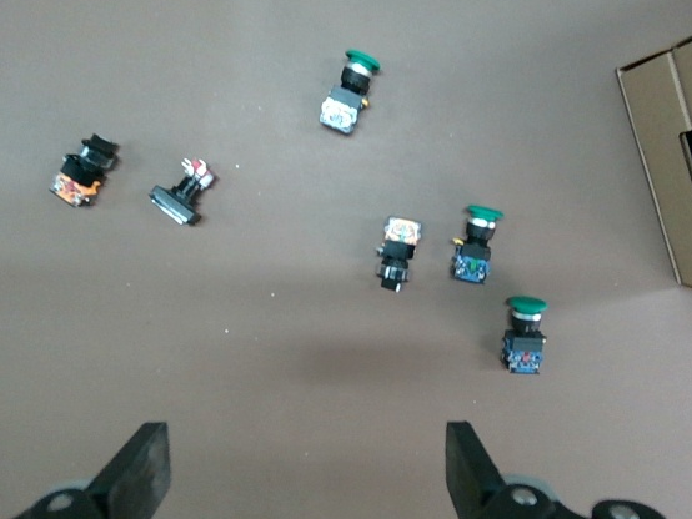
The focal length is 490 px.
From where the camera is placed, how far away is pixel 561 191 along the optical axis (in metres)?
0.510

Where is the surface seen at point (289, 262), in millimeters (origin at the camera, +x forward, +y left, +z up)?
(527, 62, -3)

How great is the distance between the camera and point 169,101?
0.508 metres

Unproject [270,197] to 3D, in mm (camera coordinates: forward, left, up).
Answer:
(519, 81, 66)

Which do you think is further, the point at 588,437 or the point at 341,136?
the point at 588,437

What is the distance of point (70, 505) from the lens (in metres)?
0.104

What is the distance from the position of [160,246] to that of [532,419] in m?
0.457

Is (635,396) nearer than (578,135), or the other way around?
(578,135)

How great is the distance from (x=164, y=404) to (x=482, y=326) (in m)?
0.371

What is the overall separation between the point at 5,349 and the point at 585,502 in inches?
27.09

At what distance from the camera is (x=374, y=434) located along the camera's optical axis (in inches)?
21.70

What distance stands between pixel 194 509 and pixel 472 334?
1.263 ft

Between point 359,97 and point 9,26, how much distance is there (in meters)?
0.381

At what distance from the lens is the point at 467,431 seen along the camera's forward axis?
0.140 meters

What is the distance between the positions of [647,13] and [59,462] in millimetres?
814

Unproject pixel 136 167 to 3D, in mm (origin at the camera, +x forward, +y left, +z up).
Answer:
(518, 226, 99)

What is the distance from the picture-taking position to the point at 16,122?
51.5 cm

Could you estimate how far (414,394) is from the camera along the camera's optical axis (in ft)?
1.784

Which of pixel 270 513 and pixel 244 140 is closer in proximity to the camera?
pixel 244 140

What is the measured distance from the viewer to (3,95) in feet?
1.678

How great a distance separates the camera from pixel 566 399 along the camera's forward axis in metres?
0.540
